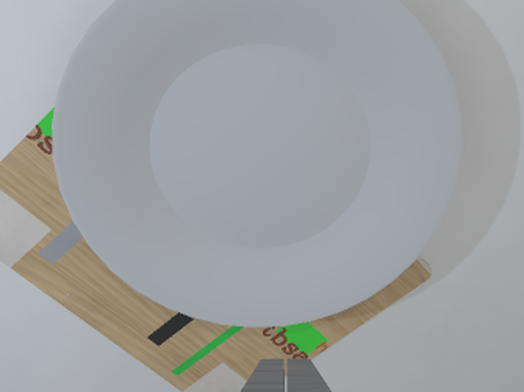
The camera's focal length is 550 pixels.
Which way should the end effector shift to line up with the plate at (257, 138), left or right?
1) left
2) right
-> 1) left
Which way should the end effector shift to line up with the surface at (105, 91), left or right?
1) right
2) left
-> 2) left
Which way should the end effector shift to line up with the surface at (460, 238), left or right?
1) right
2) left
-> 1) right
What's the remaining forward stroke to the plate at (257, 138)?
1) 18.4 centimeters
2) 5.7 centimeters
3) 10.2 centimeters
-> 1) 18.4 centimeters
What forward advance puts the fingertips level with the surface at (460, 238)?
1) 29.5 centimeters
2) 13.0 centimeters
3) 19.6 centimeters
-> 3) 19.6 centimeters
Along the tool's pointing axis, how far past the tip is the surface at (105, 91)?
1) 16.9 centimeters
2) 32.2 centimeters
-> 1) 16.9 centimeters
